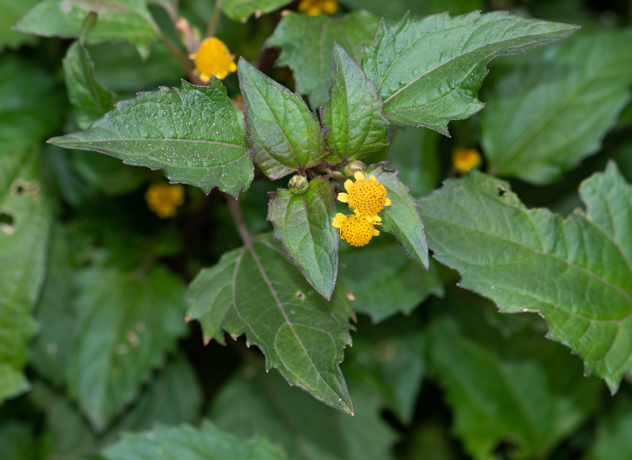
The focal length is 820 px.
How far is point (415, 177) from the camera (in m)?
0.243
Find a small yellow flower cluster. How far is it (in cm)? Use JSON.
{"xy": [361, 208], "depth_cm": 15.8}
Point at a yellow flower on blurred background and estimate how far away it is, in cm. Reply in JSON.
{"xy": [213, 60], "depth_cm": 18.5}
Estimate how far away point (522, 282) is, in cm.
18.0
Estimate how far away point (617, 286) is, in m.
0.194
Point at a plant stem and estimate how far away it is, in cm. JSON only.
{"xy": [239, 221], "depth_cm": 19.5}
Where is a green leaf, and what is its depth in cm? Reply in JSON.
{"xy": [445, 62], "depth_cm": 16.9}
